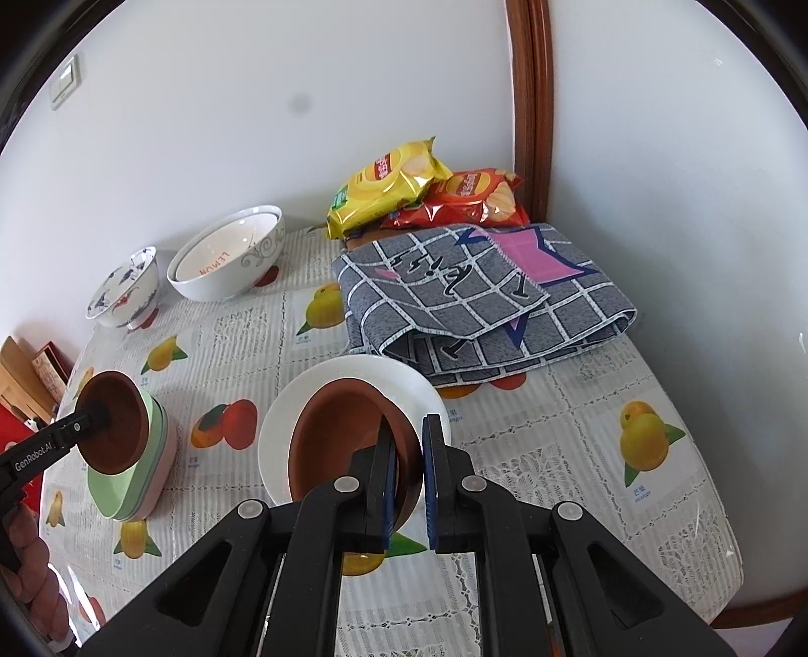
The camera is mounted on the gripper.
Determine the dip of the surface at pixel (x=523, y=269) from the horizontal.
13 degrees.
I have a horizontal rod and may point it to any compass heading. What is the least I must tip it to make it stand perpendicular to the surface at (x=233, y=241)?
38 degrees.
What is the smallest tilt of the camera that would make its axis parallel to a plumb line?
44 degrees.
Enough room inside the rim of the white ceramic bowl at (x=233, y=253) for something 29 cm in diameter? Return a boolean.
False
